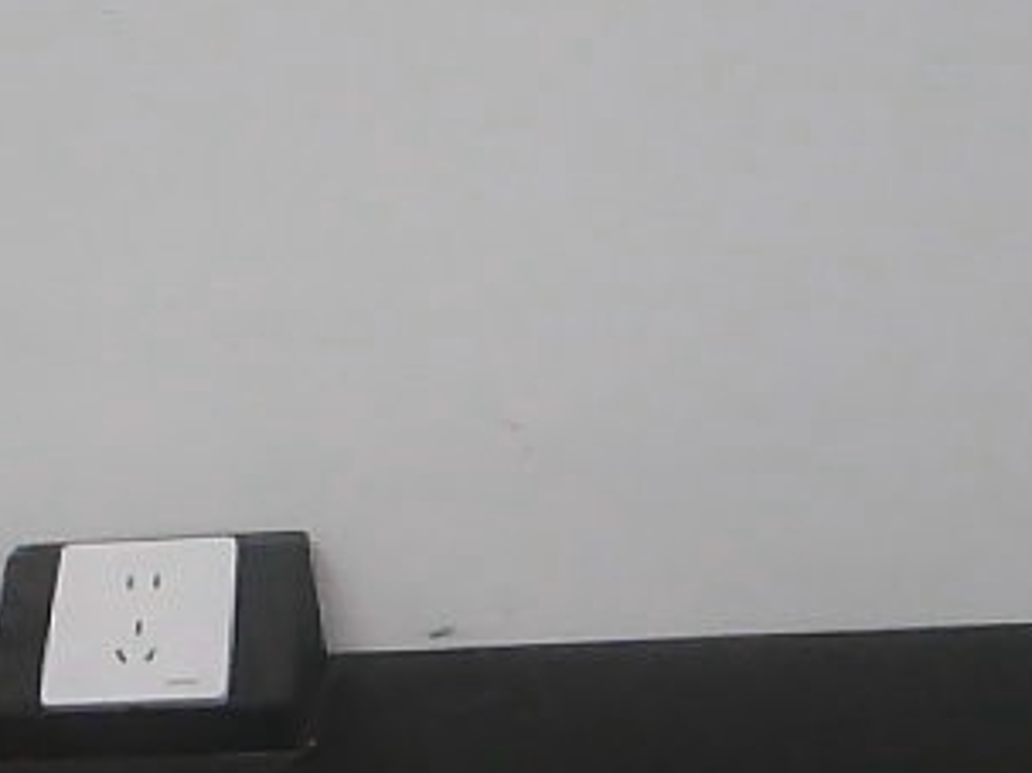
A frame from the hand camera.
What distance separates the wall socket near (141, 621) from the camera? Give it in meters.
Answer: About 0.777 meters
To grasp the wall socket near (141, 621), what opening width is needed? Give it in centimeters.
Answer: About 8.7 centimeters
